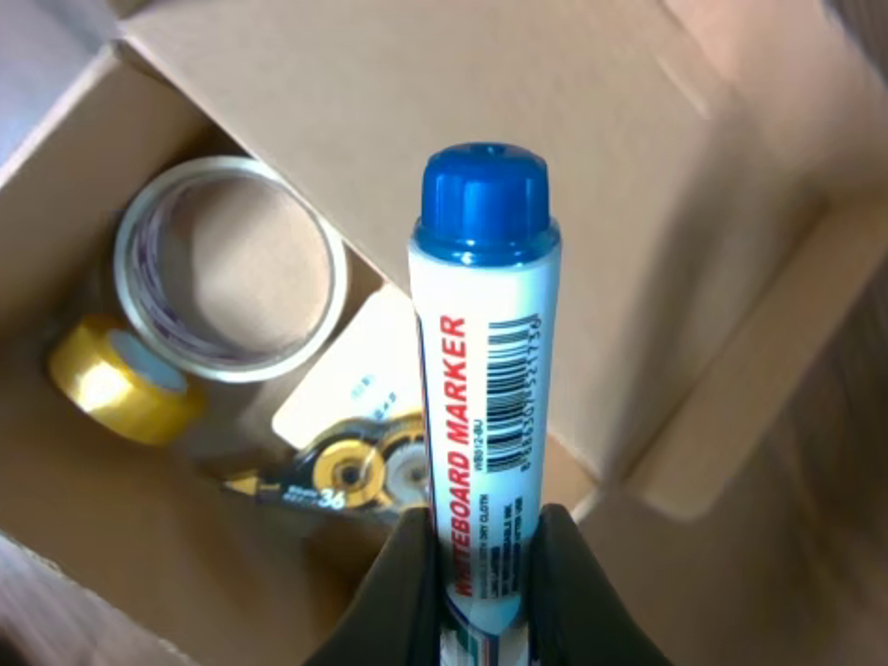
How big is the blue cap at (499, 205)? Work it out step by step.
Physical span: about 1.2 cm
Edges: (422, 205), (547, 205)
Span in pixels = 547 - 422 = 125 px
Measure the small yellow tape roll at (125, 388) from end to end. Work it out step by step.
Physical span: about 5.3 cm
Edges: (66, 337), (180, 431)
Span in pixels = sqrt((180 - 66)^2 + (431 - 337)^2) = 148 px
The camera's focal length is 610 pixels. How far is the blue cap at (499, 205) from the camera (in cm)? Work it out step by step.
Distance from the camera = focal length * physical span / span in pixels = 610 * 1.2 / 125 = 5.9 cm
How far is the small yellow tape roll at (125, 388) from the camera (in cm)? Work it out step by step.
Distance from the camera = focal length * physical span / span in pixels = 610 * 5.3 / 148 = 21.8 cm
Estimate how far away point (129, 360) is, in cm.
22.8
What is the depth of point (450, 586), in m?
0.081
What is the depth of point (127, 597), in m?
0.191
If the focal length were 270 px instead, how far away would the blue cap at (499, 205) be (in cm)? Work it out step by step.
Distance from the camera = focal length * physical span / span in pixels = 270 * 1.2 / 125 = 2.6 cm
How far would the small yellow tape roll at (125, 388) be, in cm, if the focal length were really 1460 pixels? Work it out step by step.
Distance from the camera = focal length * physical span / span in pixels = 1460 * 5.3 / 148 = 52.3 cm
